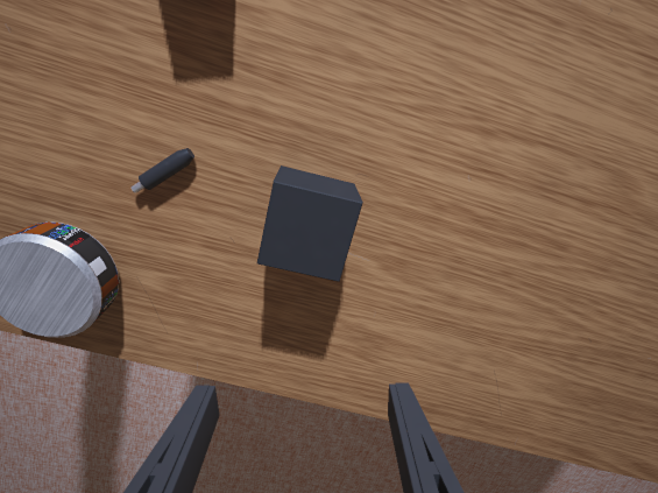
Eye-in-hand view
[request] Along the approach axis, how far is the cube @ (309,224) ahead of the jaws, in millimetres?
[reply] 131 millimetres
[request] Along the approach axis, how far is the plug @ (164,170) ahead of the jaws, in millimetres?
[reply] 171 millimetres
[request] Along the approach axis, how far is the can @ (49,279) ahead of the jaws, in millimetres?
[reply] 148 millimetres
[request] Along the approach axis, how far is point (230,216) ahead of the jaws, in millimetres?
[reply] 186 millimetres
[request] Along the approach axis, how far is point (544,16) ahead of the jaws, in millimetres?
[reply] 187 millimetres
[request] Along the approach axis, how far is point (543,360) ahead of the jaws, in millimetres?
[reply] 197 millimetres
